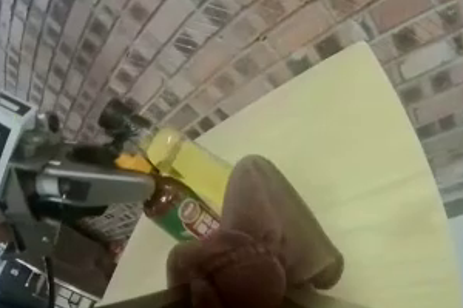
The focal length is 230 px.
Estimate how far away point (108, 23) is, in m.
0.443
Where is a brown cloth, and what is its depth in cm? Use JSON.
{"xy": [224, 294], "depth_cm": 8.2}
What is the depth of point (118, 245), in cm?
171.8
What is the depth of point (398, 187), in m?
0.178
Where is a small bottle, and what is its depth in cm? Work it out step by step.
Location: (172, 207)
Edges: (162, 227), (195, 194)
Size in pixels = √((195 - 162)² + (227 - 194)²) = 47 px
Physical size ≈ 4.5 cm
Distance = focal length × physical size / size in pixels = 230 × 4.5 / 47 = 22.0 cm
